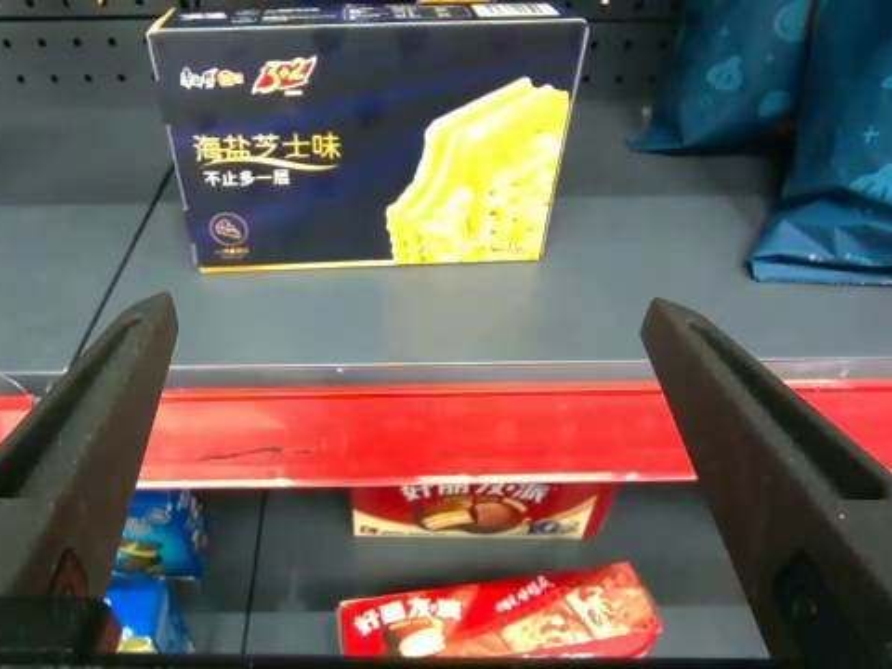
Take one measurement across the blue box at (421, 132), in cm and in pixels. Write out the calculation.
Real span ≈ 15.7 cm
Endpoints: (169, 141), (567, 128)
Apparent span = √((567 − 169)² + (141 − 128)²) = 398 px
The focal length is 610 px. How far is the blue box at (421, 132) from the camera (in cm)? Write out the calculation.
Distance = focal length × real span ÷ apparent span = 610 × 15.7 ÷ 398 = 24.1 cm
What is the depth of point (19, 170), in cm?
35.8
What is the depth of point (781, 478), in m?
0.082
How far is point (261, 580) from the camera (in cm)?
58.7
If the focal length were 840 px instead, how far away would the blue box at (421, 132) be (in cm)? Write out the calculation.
Distance = focal length × real span ÷ apparent span = 840 × 15.7 ÷ 398 = 33.1 cm
